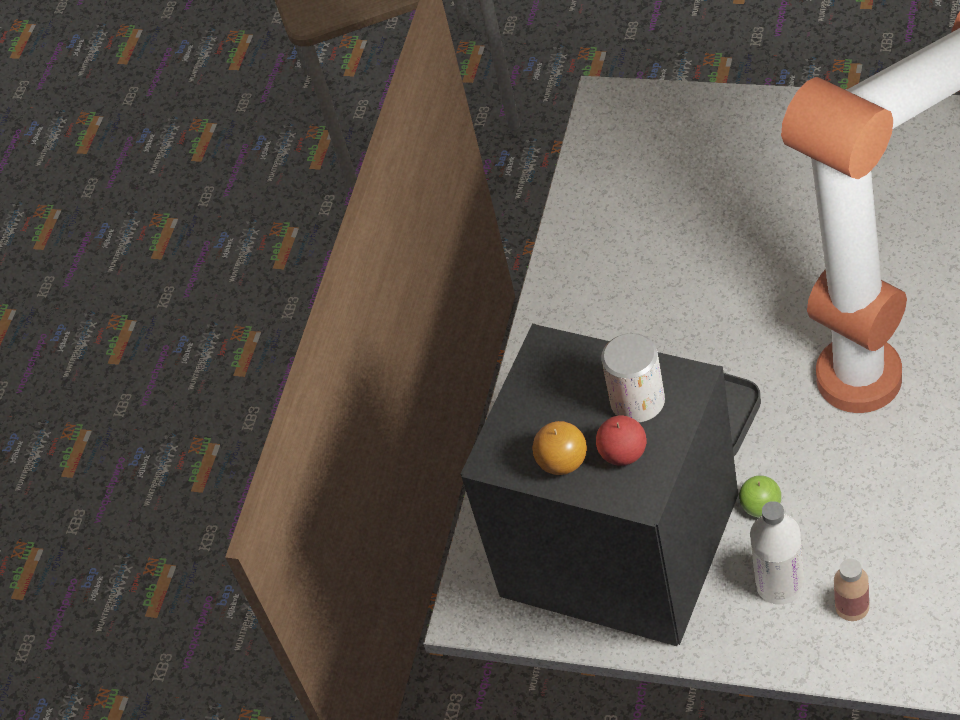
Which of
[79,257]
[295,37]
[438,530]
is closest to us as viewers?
[438,530]

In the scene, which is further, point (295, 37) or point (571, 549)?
point (295, 37)

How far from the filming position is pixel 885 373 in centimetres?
305.8

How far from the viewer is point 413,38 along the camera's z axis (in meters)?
3.420

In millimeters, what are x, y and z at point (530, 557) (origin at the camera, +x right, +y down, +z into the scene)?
(71, 277, 2837)

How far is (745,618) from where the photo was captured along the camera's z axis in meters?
2.890

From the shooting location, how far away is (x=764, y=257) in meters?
3.275

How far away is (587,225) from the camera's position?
11.082ft

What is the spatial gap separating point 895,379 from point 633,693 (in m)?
0.865

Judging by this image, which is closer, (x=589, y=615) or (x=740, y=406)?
(x=589, y=615)

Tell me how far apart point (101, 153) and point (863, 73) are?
1.724 m

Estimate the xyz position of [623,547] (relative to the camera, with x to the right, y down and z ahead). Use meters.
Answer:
(0.192, 0.250, 2.706)

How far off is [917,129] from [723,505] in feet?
2.727

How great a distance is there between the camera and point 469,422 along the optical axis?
3.939 m

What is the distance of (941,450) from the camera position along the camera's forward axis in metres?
3.002

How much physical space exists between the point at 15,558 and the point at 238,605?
490 mm

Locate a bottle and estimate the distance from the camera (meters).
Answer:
(851, 591), 2.798 meters

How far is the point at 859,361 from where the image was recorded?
3.002 meters
